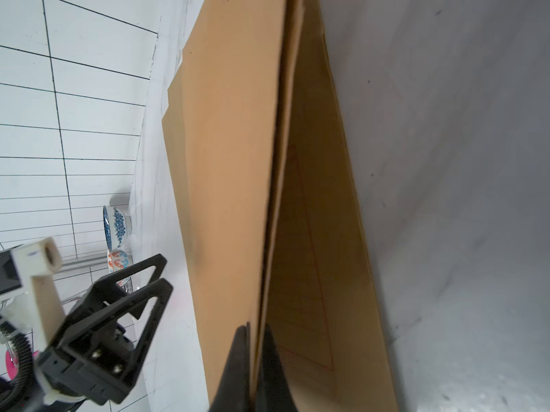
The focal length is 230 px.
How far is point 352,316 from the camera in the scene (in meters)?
0.138

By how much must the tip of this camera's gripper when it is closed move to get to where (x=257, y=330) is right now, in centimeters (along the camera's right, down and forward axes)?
(0.2, -1.2, -1.8)

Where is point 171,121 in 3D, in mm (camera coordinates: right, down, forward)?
(-150, -113, 317)

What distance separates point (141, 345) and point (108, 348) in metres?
0.026

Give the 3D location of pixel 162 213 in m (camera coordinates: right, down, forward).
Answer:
(-0.202, 0.012, 0.393)

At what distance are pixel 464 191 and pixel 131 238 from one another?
735 mm

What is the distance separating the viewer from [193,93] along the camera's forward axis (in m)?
0.253

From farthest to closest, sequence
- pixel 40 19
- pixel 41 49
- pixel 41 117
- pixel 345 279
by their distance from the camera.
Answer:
pixel 41 117 > pixel 41 49 > pixel 40 19 > pixel 345 279

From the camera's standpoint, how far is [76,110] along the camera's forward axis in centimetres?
38.0

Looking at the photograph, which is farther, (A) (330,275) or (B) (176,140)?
(B) (176,140)

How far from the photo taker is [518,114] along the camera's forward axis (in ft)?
0.285

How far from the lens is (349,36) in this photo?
0.125 meters

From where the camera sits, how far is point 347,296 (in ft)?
0.457

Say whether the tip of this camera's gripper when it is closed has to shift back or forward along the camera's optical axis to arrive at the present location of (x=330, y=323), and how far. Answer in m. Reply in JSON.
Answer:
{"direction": "forward", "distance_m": 0.055}

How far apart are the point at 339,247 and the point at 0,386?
1.021 ft

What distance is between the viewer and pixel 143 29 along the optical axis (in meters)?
0.334

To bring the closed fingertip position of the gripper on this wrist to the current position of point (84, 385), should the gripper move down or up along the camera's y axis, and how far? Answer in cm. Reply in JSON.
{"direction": "down", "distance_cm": 9.1}

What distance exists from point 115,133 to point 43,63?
0.159m

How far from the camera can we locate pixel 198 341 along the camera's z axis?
0.322 meters

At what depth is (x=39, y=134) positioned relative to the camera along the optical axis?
0.380 m

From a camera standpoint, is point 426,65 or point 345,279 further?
point 345,279

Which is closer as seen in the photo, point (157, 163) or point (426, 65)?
point (426, 65)

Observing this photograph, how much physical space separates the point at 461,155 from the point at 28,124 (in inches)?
22.48

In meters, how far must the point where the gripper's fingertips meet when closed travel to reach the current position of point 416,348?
0.080

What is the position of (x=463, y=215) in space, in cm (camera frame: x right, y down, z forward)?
(7.5, 0.3, 10.0)

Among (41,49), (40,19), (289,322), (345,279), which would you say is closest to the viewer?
(345,279)

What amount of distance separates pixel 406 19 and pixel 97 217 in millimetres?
804
